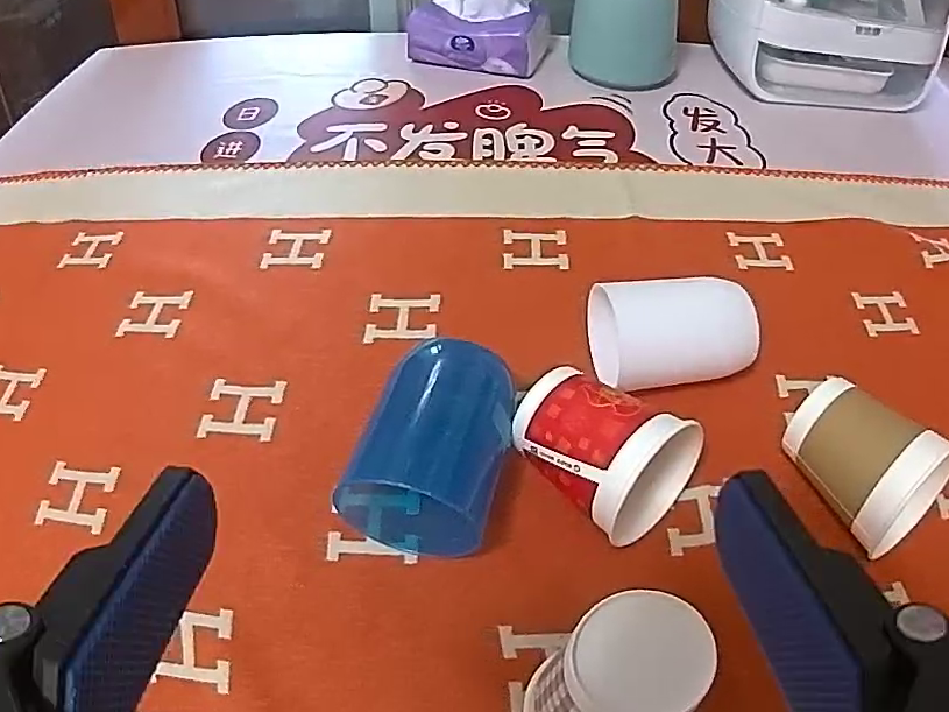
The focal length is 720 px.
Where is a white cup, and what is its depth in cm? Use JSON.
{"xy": [677, 331], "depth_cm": 40.3}
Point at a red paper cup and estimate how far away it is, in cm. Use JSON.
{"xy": [625, 463], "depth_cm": 31.9}
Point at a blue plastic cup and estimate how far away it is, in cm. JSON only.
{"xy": [418, 484], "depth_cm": 31.5}
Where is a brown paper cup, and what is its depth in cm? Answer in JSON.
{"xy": [878, 467], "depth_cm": 31.5}
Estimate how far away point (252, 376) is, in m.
0.44
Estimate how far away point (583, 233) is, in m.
0.55
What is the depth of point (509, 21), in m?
0.74
